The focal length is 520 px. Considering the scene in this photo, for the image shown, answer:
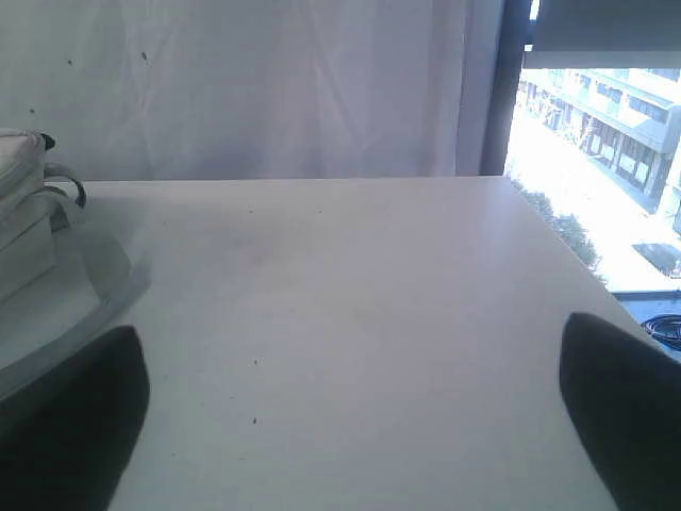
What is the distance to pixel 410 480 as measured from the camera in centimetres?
31.6

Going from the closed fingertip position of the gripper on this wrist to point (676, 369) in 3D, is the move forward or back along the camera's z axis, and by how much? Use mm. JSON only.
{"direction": "back", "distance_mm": 31}

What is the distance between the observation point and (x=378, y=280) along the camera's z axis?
522 mm

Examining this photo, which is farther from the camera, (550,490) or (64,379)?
(550,490)

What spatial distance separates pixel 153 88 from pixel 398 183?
37.2 cm

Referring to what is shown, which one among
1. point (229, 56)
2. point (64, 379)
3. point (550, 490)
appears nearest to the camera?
point (64, 379)

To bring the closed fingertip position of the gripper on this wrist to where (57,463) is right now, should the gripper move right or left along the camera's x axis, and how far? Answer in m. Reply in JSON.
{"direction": "left", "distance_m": 0.049}

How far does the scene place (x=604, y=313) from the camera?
48.2 centimetres

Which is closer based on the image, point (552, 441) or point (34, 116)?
point (552, 441)

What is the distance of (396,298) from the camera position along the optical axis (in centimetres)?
49.3

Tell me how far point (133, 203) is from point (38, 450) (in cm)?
62.4

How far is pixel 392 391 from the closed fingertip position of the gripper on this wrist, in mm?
278

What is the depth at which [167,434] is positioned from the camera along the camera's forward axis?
342mm

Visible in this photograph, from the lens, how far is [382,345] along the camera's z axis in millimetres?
429

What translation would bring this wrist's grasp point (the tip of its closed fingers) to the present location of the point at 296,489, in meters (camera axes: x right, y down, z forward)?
(-0.027, 0.117, 0.189)

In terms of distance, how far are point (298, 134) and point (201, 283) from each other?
35.5 cm

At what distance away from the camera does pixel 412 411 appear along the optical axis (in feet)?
1.199

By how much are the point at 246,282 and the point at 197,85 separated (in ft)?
1.196

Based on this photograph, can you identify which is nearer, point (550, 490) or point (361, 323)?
point (550, 490)

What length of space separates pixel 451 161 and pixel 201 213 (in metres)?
0.402

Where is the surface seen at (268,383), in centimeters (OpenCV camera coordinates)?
(-5.2, 11.2, 38.6)

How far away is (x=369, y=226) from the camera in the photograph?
0.636 meters

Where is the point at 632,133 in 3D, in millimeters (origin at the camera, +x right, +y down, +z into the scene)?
(521, -174, 942)

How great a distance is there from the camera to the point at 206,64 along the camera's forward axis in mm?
733

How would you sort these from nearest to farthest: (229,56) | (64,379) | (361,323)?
(64,379)
(361,323)
(229,56)

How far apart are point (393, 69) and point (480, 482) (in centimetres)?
58.8

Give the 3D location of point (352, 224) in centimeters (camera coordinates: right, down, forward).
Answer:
(1.6, -0.9, 64.0)
